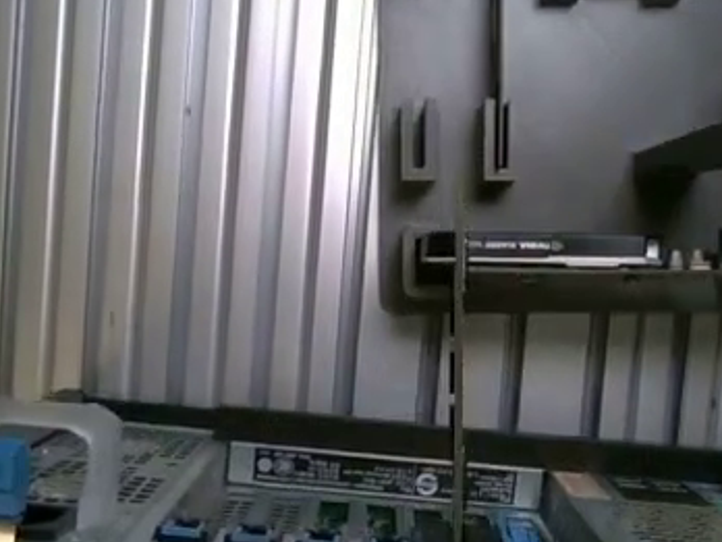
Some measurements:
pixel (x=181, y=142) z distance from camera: 15 inches
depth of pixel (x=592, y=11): 15 inches
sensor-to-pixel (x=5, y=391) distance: 15 inches
